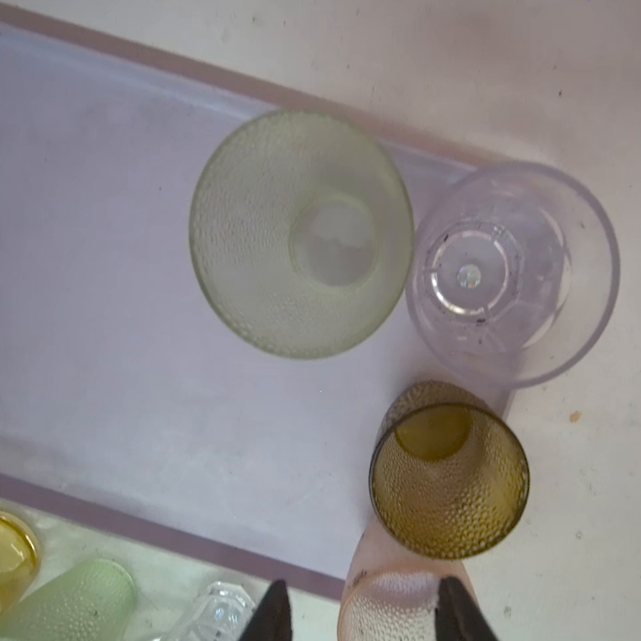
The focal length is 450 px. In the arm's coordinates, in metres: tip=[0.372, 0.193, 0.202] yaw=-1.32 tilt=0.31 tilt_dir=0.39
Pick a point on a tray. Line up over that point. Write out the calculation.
Tray: pixel (85, 399)
Spot straight below the gripper: (378, 388)
Offset right in the image ≈ -0.194 m
Offset up in the image ≈ -0.012 m
Image right, in the arm's axes = (cos(yaw), sin(yaw)) = (cos(-1.32), sin(-1.32)) = (0.248, -0.969)
Image up, in the arm's axes = (-sin(yaw), cos(yaw)) = (0.969, 0.248)
Move = offset right × image right + offset up × image up = -0.194 × (0.248, -0.969) + (-0.012) × (0.969, 0.248) = (-0.060, 0.185) m
Target = tip + move = (0.372, 0.193) + (-0.060, 0.185) = (0.312, 0.378) m
Length of the move = √((-0.060)² + 0.185²) = 0.194 m
Lined up to begin with (within 0.02 m)? 0.194 ≥ 0.02, so no
